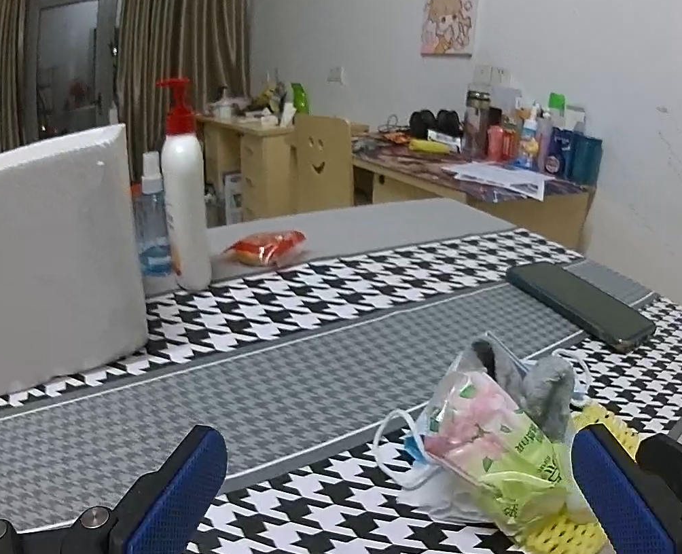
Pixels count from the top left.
Prompt: Between the spot at (363, 116) and the spot at (157, 356), what's closest to the camera?
(A) the spot at (363, 116) (B) the spot at (157, 356)
Response: (B) the spot at (157, 356)

Prompt: How far off is the spot at (189, 125) from whoever took this picture?
(A) 34.8cm (B) 64.4cm
Response: (A) 34.8cm

Prompt: what is distance of the spot at (380, 516) to the camera
(A) 18.2cm (B) 38.7cm
Response: (A) 18.2cm

Prompt: For this image, determine the depth of the spot at (119, 31).
(A) 280.4cm (B) 429.6cm
Response: (A) 280.4cm

